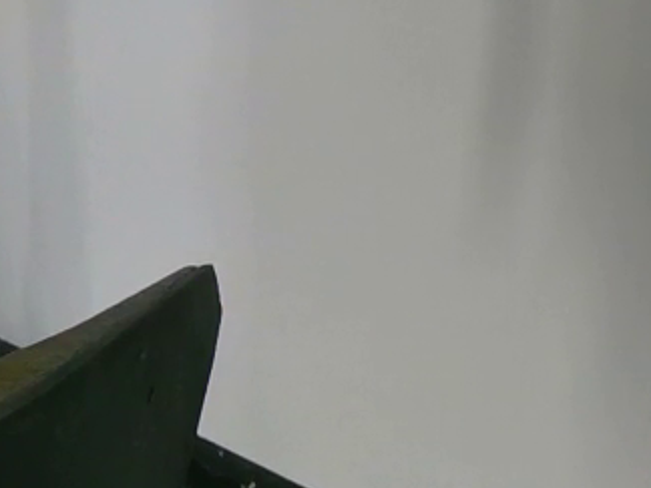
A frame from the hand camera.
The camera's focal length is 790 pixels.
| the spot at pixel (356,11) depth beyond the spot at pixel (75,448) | 11.8in |
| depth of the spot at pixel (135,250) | 21.6in |
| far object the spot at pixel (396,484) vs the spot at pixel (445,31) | the spot at pixel (396,484) |
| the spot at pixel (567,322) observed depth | 13.6in |
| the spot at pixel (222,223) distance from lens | 19.3in |
